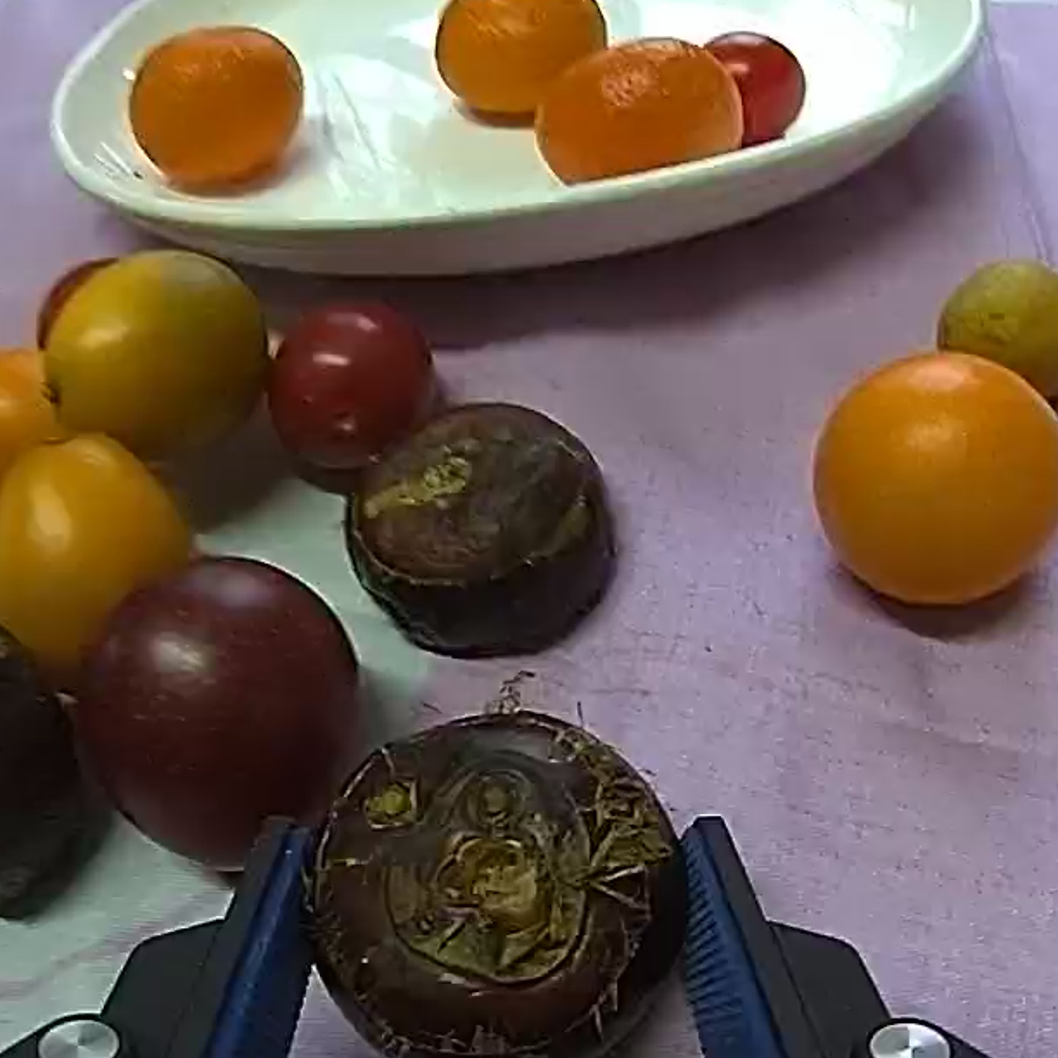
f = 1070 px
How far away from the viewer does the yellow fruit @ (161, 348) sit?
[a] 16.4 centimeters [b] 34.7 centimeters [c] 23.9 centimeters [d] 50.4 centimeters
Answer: a
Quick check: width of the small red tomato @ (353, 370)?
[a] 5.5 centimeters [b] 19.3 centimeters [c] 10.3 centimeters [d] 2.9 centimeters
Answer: d
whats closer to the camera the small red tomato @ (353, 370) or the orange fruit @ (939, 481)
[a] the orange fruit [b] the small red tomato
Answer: a
